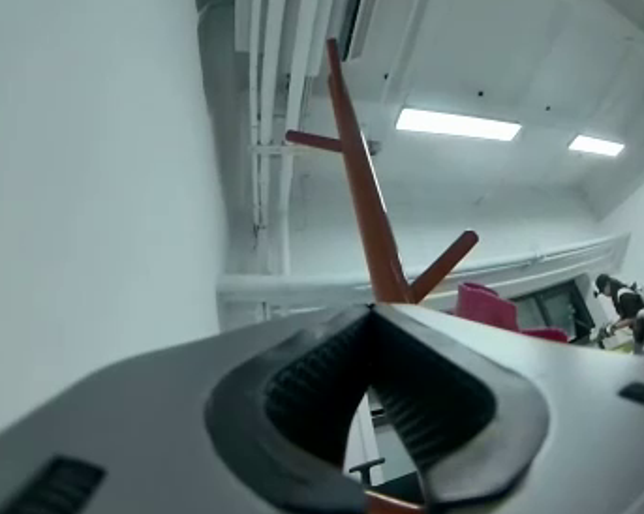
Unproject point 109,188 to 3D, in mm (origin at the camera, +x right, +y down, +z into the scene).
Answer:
(-535, -137, 629)

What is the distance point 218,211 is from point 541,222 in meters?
3.74

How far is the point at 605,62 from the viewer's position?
61.96 inches

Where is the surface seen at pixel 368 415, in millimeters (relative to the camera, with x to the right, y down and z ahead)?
(332, 1262, 2214)

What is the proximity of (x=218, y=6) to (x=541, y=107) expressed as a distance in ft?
10.14

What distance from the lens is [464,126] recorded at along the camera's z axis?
5.611ft

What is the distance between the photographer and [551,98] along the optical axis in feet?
6.65

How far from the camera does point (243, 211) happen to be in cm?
258.0

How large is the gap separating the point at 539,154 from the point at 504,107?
109.5 centimetres

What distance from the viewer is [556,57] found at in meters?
1.62

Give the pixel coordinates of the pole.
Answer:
(361, 194)

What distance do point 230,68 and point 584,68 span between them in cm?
331.9

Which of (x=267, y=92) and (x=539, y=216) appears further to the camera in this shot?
(x=539, y=216)

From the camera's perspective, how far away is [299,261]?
2.43 meters

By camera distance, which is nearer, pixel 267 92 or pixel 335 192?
pixel 267 92

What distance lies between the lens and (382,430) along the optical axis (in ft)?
7.80

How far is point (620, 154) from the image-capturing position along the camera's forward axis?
264.0 cm
